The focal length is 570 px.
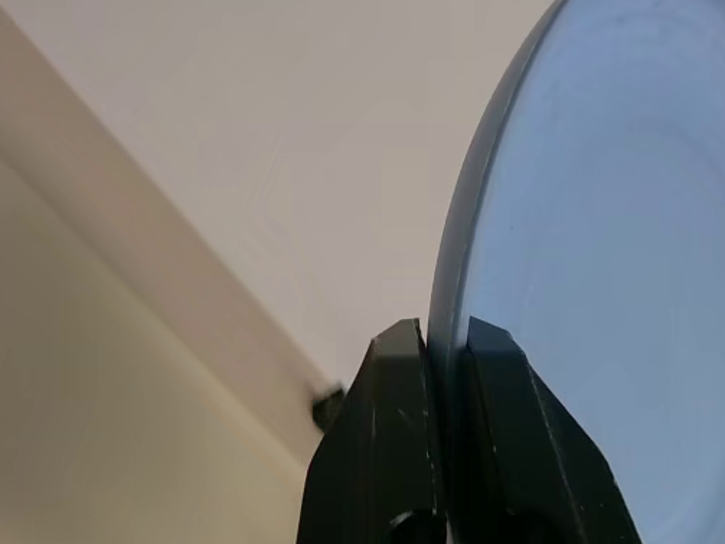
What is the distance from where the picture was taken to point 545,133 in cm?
11.6

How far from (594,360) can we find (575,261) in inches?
0.95

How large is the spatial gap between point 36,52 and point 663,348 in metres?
0.599

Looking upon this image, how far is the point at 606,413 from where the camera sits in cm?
13.3

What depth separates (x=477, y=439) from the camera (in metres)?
0.068

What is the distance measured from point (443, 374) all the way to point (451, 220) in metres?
0.024

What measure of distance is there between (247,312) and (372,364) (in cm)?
57.9

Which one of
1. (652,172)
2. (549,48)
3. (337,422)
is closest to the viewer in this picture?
(337,422)

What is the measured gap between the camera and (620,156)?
13.6cm

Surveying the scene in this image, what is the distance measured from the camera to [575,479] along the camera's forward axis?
2.47 inches

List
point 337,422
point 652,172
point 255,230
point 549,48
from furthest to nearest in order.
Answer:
point 255,230 > point 652,172 > point 549,48 > point 337,422

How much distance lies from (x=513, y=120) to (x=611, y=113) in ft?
0.151

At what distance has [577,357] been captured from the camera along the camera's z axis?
0.127m

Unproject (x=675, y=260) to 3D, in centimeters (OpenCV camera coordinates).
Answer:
(8.6, -0.3, 15.2)

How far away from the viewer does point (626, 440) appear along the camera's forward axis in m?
0.140

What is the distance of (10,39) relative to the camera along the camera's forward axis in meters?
0.508

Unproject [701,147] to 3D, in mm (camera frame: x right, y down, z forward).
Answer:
(96, -35, 157)

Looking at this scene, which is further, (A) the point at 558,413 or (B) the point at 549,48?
(B) the point at 549,48

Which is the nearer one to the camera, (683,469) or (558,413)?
(558,413)

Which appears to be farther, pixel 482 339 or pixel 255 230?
pixel 255 230

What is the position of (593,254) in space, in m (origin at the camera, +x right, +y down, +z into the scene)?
(0.054, -0.004, 0.130)

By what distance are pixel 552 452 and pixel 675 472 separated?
121mm

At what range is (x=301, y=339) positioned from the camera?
72.4 cm
